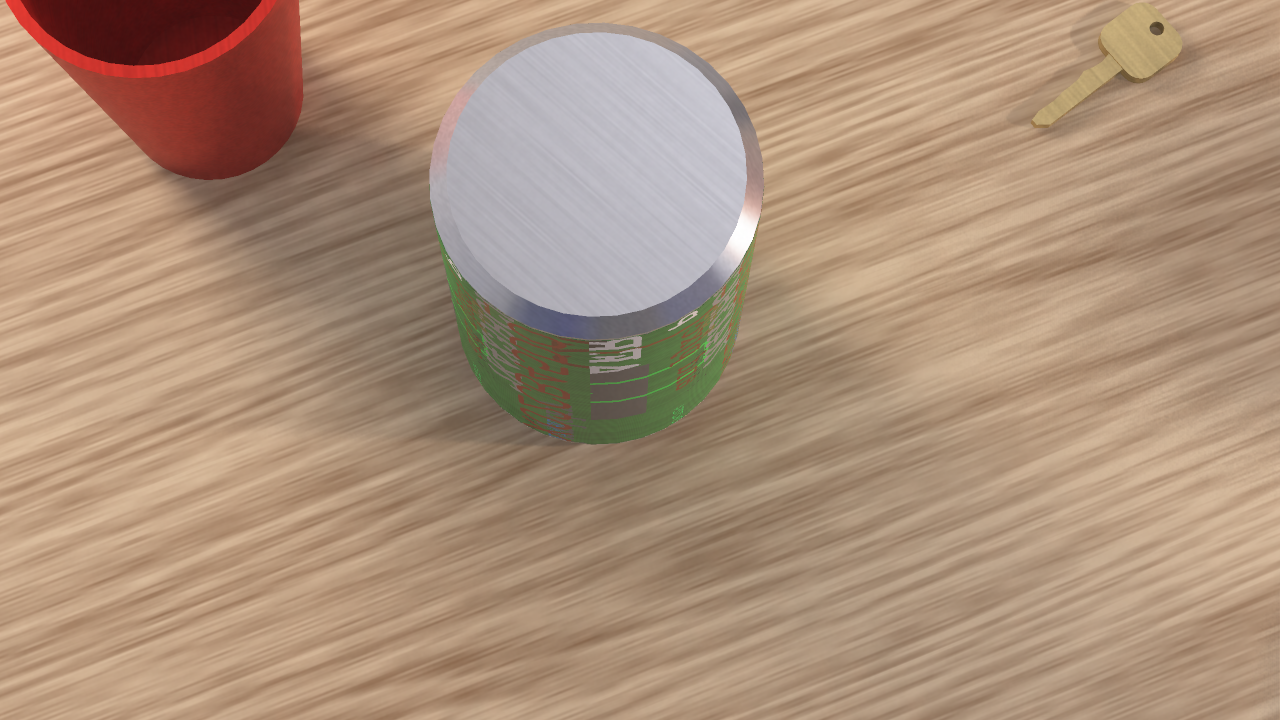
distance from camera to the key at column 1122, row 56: 65.0 centimetres.
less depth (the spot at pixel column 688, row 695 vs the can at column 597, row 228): The can at column 597, row 228.
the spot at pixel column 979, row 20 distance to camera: 65.6 centimetres.
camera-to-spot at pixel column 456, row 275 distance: 53.3 centimetres.
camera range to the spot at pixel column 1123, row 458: 62.5 centimetres.
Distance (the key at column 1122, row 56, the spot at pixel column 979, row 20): 4.0 centimetres.
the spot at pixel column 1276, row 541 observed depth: 62.0 centimetres.
